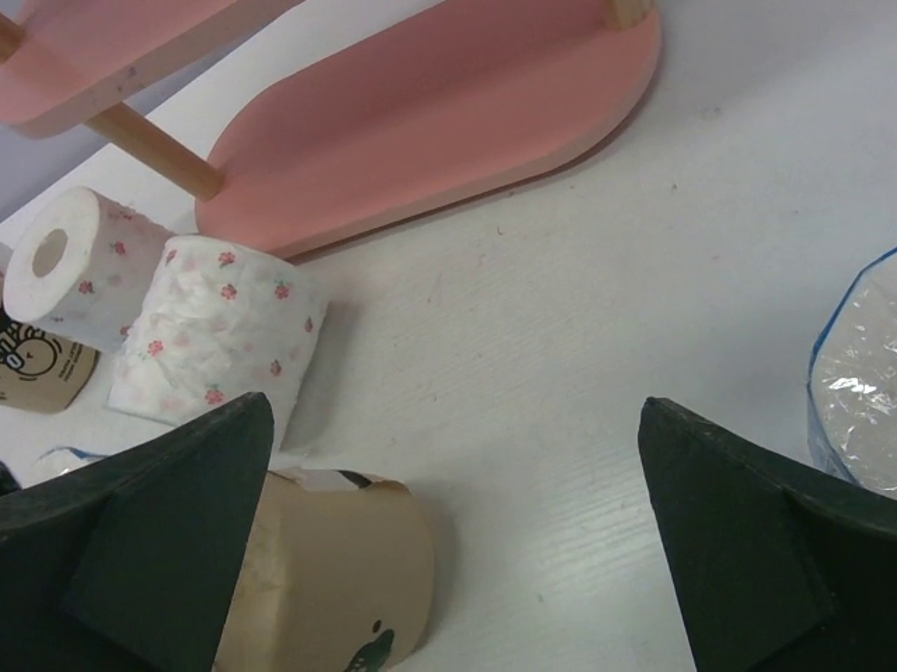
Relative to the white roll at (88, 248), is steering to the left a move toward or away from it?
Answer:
Toward.
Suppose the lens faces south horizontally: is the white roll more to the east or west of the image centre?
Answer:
East.
